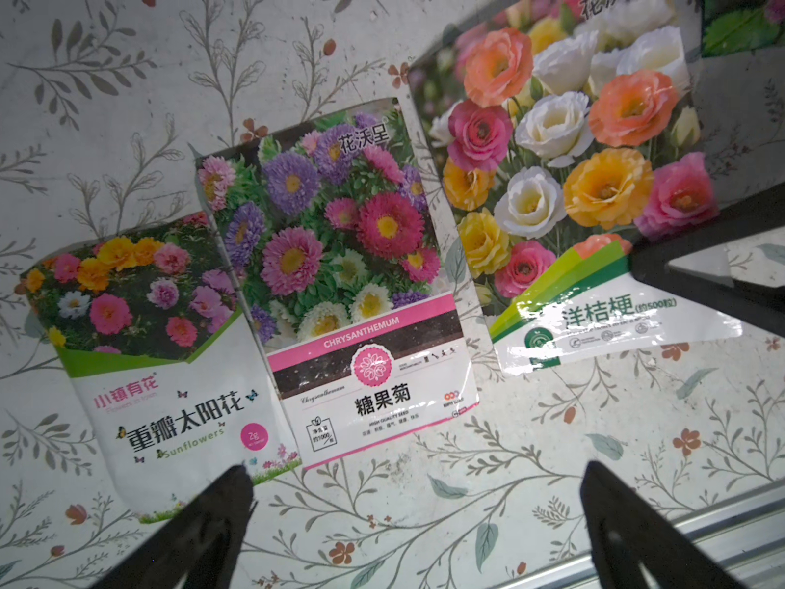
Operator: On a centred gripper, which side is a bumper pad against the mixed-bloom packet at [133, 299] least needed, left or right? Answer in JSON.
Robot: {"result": "right"}
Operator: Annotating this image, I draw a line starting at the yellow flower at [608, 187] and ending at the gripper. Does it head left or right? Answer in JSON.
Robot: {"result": "left"}
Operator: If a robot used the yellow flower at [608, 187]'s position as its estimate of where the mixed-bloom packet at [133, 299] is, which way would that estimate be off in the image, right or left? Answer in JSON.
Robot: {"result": "right"}
